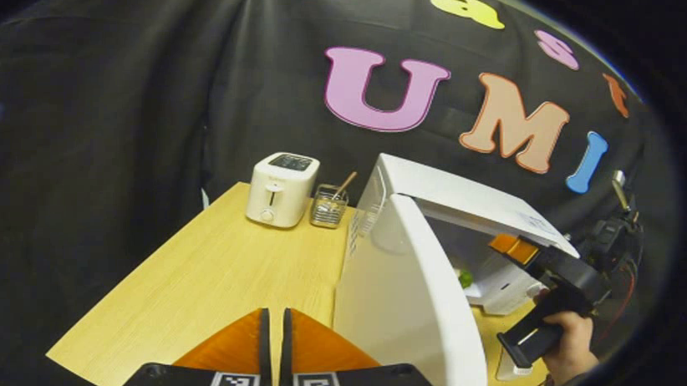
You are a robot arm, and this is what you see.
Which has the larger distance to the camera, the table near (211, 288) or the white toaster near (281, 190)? Farther: the white toaster
